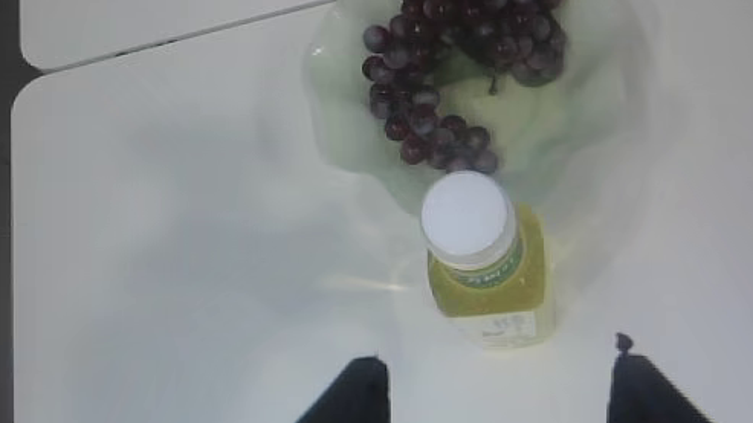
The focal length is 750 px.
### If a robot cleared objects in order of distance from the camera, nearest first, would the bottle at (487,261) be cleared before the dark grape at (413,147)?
yes

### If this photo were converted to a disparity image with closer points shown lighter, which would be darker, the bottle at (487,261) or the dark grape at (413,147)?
the dark grape

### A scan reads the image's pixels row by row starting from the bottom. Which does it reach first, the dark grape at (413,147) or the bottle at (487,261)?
the bottle

